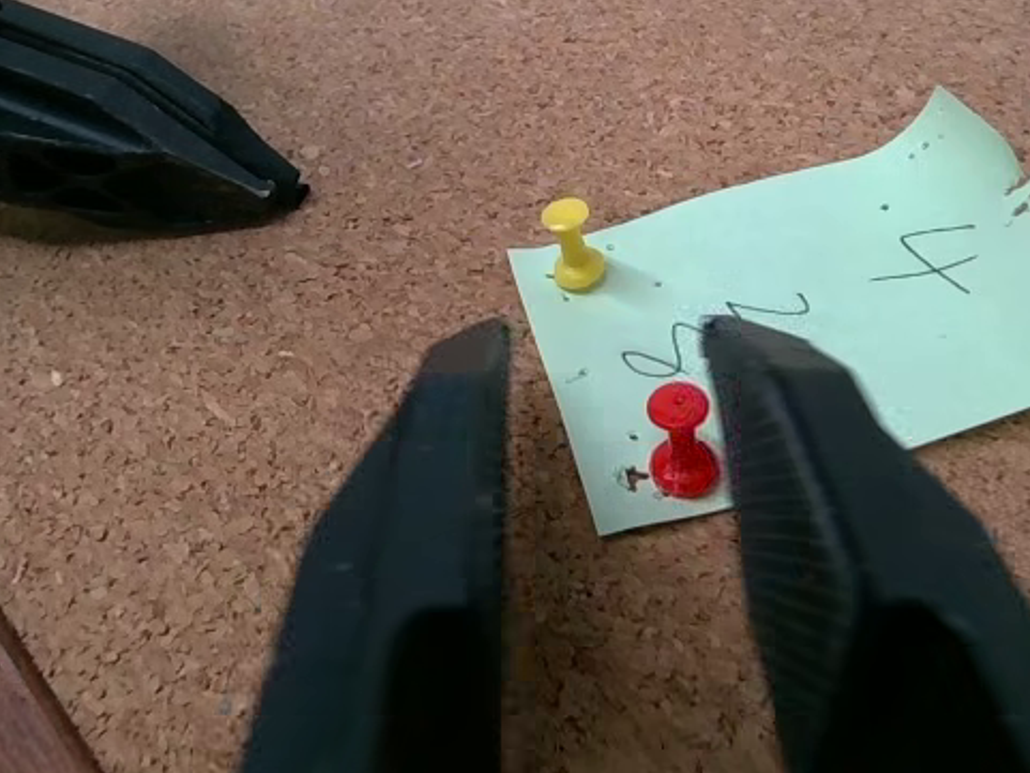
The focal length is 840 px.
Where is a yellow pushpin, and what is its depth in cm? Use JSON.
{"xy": [577, 240], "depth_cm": 11.8}
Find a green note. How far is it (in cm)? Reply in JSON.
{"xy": [857, 317], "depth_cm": 11.2}
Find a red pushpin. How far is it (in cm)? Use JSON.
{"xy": [684, 437], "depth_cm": 9.3}
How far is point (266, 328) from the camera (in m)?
0.12
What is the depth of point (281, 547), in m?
0.10
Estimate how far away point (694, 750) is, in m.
0.08
